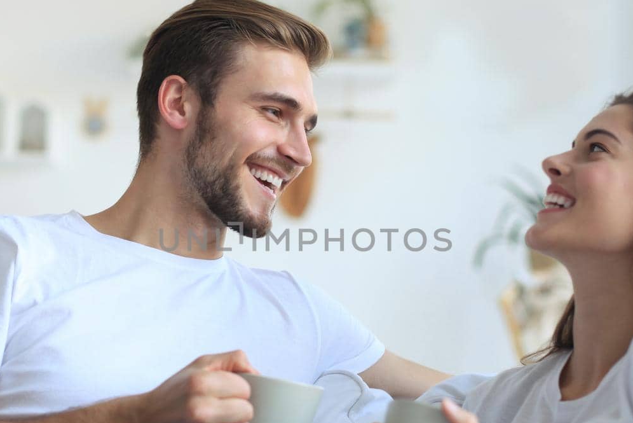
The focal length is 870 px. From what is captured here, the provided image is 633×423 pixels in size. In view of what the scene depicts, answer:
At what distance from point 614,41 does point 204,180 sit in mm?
2482

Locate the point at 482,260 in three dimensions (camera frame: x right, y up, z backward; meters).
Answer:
(0.65, -0.19, -3.43)

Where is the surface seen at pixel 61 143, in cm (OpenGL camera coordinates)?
(-105, 28, -358)

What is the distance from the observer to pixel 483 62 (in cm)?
356

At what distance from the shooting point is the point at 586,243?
113 centimetres

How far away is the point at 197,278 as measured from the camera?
4.80 feet

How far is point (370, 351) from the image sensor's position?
1.58 metres

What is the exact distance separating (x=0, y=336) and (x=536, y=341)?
7.81 ft

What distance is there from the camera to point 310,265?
353 cm

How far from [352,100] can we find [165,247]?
6.97ft

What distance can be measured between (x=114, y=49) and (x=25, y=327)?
250cm

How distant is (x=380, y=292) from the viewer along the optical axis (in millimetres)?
3467

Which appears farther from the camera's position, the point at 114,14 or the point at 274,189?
the point at 114,14

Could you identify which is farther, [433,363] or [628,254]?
[433,363]

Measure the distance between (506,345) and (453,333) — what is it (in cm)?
21

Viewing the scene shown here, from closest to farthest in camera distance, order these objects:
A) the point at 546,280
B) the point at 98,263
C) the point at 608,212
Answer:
the point at 608,212, the point at 98,263, the point at 546,280

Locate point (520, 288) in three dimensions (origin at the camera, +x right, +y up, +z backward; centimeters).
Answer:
(77, -29, -330)

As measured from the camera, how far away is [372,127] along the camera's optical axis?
355 centimetres

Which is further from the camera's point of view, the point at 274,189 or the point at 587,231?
the point at 274,189

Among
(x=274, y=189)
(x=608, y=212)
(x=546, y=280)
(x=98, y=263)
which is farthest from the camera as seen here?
(x=546, y=280)

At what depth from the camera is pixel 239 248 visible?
3.46 meters

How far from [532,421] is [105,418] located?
559 mm

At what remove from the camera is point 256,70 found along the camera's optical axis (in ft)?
5.54
